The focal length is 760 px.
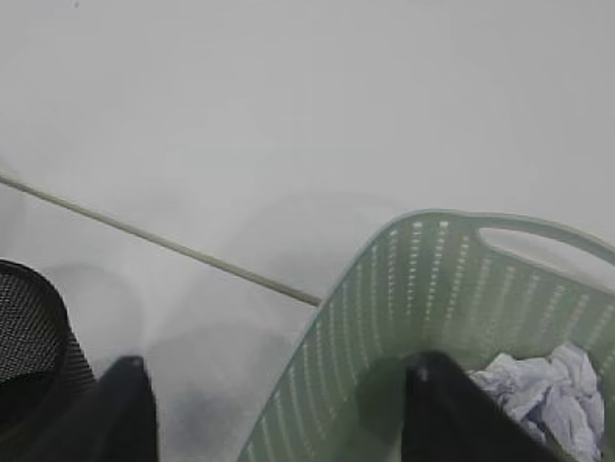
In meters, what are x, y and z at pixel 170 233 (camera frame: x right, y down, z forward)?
(-0.080, 0.001, 0.446)

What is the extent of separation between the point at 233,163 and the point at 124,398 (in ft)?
1.26

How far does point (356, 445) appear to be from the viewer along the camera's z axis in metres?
0.36

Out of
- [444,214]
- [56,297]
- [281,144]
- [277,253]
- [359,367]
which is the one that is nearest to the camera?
[56,297]

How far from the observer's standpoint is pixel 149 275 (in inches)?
16.88

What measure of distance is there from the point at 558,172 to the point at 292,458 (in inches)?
9.78

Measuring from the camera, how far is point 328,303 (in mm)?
314

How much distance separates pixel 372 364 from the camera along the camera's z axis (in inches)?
14.98

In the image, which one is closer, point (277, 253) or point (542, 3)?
point (277, 253)

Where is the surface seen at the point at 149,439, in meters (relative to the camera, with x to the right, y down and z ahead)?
(-0.023, 0.030, 0.111)

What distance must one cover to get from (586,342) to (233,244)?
19.4 cm

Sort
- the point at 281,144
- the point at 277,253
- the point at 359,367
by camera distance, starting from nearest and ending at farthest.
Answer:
1. the point at 359,367
2. the point at 277,253
3. the point at 281,144

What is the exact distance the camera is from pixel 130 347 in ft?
1.32

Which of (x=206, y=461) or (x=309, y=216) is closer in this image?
(x=206, y=461)

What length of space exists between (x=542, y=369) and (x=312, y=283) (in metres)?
0.13

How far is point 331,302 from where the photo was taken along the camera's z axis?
31.5 centimetres

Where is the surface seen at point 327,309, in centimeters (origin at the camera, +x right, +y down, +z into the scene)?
(0.8, 3.2, 31.4)

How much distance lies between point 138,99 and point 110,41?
68 mm

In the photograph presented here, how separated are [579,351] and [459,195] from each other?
13.1 cm

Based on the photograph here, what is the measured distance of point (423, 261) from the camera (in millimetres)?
358

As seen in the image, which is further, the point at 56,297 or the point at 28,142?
the point at 28,142

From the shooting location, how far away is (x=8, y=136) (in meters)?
0.50

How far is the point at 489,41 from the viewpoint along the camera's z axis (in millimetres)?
541
